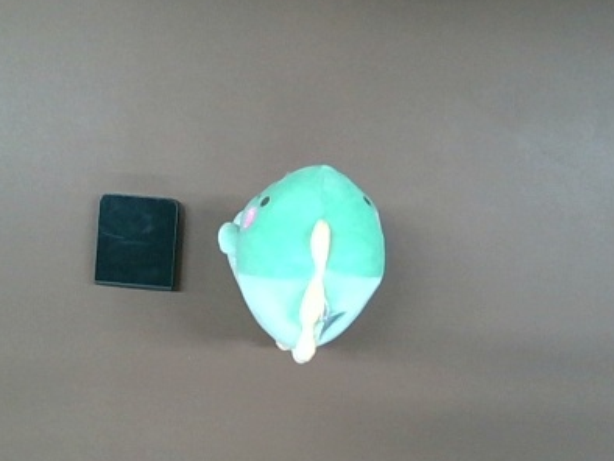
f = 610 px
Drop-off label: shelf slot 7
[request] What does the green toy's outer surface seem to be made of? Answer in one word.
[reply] Fabric
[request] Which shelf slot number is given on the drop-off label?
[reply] The label gives shelf slot 7.
[request] Need the farther of the spot at <136, 243> and the green plush dinosaur at <307, 259> from the camera.
[reply] The spot at <136, 243>.
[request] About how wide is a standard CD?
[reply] A standard CD is about 12 centimetres across.
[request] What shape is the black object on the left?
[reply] It is roughly square with a flat top.
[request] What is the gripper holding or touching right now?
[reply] No gripper is visible in the photo, and nothing appears to be held.
[request] For this image, determine the depth of the spot at <516, 453>. (Unit: mm)
[reply] Around 584 mm.
